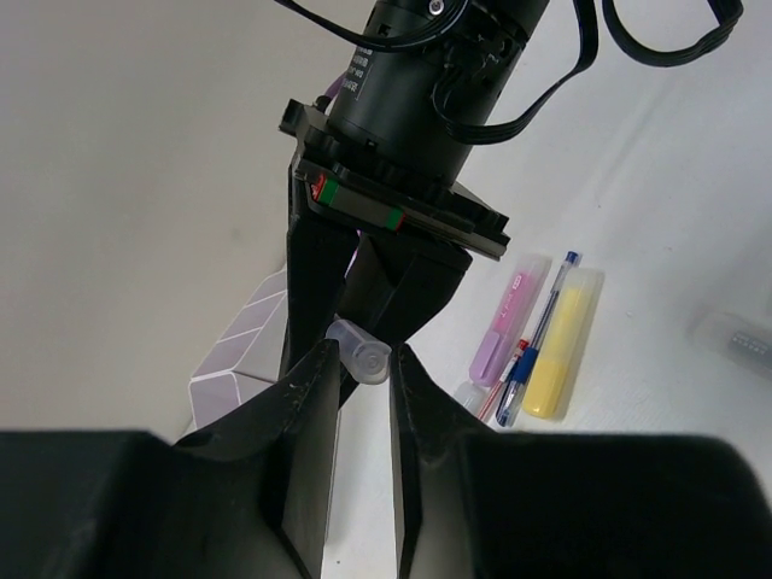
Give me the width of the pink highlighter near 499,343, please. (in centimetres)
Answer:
~2.4 cm
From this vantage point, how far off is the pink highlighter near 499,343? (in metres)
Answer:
~0.384 m
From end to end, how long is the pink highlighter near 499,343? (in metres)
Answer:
~0.119 m
